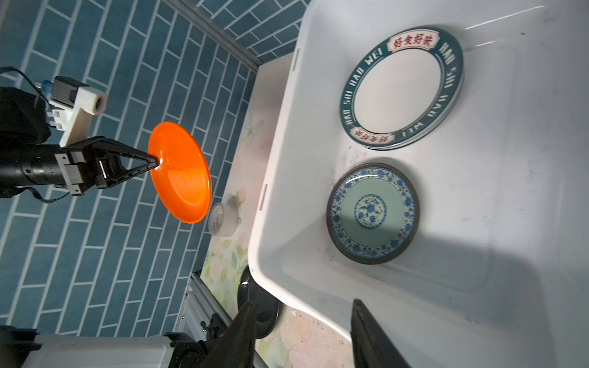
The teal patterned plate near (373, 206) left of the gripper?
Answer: No
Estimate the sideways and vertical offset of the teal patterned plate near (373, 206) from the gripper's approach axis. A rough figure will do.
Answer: Right by 12 centimeters; down by 8 centimeters
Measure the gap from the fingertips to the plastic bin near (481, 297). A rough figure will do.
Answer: 26 centimeters
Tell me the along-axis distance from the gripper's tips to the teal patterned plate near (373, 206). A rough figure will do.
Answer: 23 centimeters
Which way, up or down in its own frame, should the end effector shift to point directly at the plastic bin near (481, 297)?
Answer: Down
